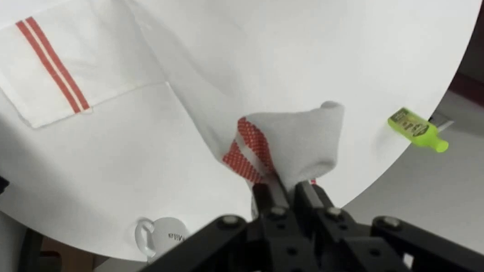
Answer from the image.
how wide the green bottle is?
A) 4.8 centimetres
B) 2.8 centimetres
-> A
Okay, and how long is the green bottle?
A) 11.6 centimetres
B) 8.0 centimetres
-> A
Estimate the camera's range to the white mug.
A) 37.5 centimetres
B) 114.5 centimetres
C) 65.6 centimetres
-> C
